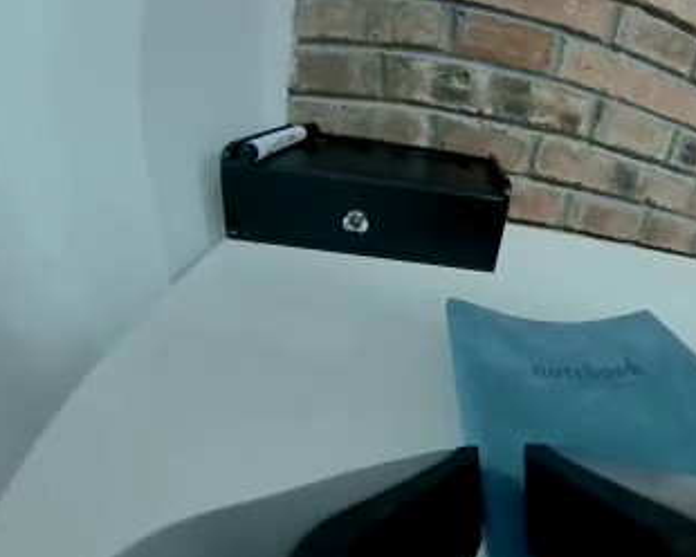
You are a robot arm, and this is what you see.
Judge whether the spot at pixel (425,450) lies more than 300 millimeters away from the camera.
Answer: No
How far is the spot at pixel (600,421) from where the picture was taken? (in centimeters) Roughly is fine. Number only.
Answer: 11
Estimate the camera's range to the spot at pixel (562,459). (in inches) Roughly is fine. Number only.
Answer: 3
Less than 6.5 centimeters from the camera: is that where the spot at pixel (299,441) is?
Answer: No
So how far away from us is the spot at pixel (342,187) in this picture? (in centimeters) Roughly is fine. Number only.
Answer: 27
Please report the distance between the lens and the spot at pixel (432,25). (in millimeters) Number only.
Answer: 310
